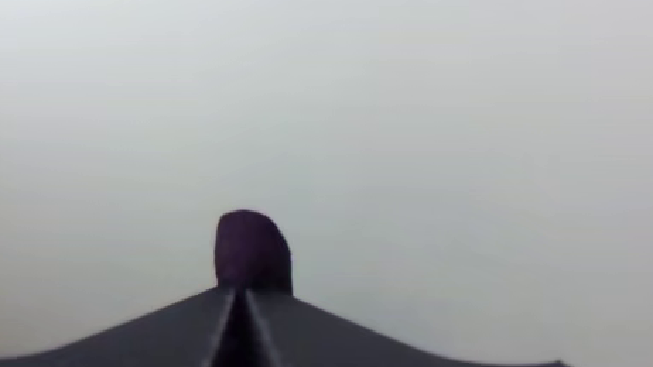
**Depth to the surface at 112,201, please. Measure in cm. Roughly is fine. Leave out the unit.**
61

**From the camera's point of view, is the surface at 321,280 more than 30 centimetres away? Reply YES or NO.**
YES

**how far away is the surface at 120,302 from the camera in this shot
Measure in cm. Roughly is fine. Leave out the unit.**
64

**In this picture, how far from the camera is the surface at 86,75 in cm? Roughly is fine. Leave out the unit.**
59

**Estimate how far from the lens the surface at 21,273 is. Measure in cm. Roughly is fine. Leave out the unit.**
68

**Tell me the distance between the camera and the surface at 441,51. Measure in cm. Roughly is fine. Leave out the unit.**
50

**depth from camera for the surface at 592,273
Measure in cm. Roughly is fine. Leave out the unit.**
50

